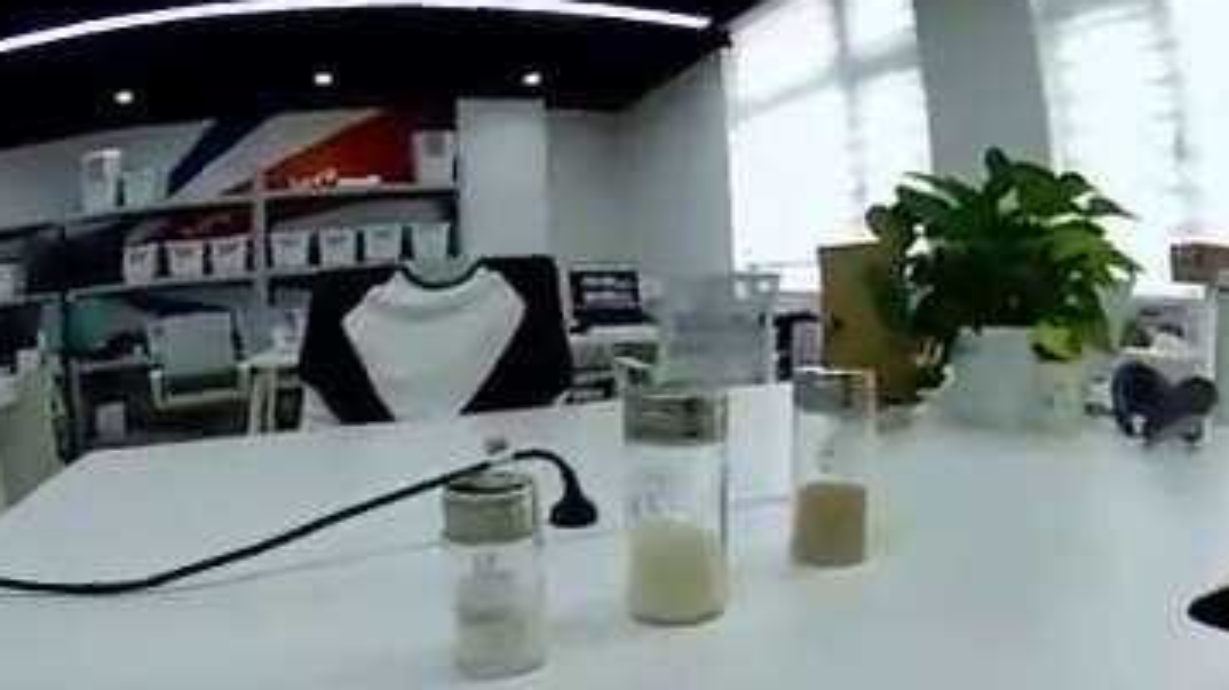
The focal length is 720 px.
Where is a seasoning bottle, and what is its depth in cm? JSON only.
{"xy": [674, 420], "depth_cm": 34.9}
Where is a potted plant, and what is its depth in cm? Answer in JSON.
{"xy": [1000, 262], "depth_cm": 76.5}
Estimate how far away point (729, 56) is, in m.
4.098
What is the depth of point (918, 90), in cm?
268.6
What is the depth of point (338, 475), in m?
0.753
